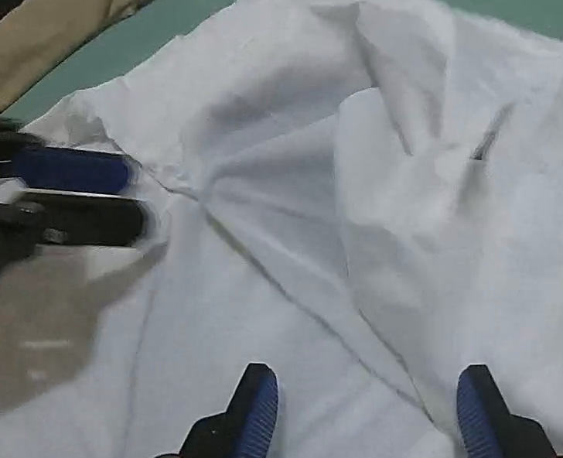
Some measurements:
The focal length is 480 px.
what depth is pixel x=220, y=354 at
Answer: Approximately 0.15 metres.
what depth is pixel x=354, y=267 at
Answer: Approximately 0.15 metres.
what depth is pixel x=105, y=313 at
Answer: Approximately 0.17 metres.
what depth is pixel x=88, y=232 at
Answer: Approximately 0.14 metres.
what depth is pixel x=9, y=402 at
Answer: Approximately 0.16 metres.
